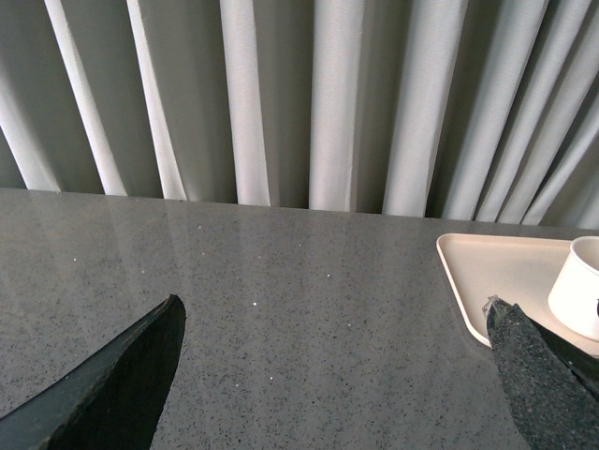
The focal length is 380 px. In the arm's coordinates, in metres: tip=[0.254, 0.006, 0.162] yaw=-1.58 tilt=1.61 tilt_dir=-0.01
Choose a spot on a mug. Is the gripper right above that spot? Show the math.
Mug: at (575, 291)
Spot straight below the gripper: below the picture
Error right in the picture ≈ 0.290 m
Error up in the picture ≈ 0.239 m
Picture right, in the arm's axes = (cos(yaw), sin(yaw)) = (cos(-1.58), sin(-1.58)) = (-0.009, -1.000)
Picture up, in the arm's axes = (-sin(yaw), cos(yaw)) = (1.000, -0.009)
Move = error right * picture right + error up * picture up = 0.290 * (-0.009, -1.000) + 0.239 * (1.000, -0.009) = (0.236, -0.292) m
New position = tip + move = (0.254, 0.006) + (0.236, -0.292) = (0.490, -0.286) m
Distance to move = sqrt(0.236^2 + (-0.292)^2) = 0.375 m
Lined up (within 0.02 m)? 0.375 >= 0.02, so no
